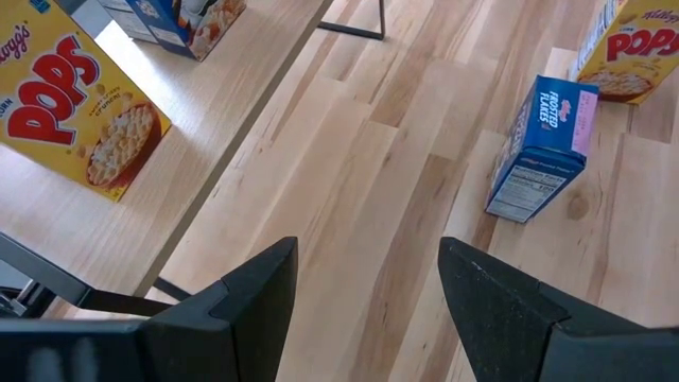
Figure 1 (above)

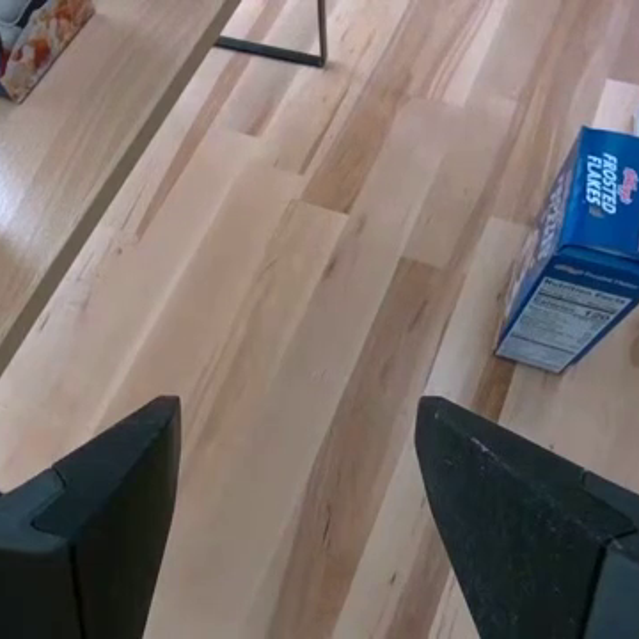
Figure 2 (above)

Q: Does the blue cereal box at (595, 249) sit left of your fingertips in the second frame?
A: no
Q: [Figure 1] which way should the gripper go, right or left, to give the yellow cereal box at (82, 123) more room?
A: right
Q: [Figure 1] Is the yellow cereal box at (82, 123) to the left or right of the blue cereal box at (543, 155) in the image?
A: left
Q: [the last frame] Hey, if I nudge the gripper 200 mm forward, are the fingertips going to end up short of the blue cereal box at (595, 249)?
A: no
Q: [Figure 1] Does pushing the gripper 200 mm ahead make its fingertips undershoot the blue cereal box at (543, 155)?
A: no
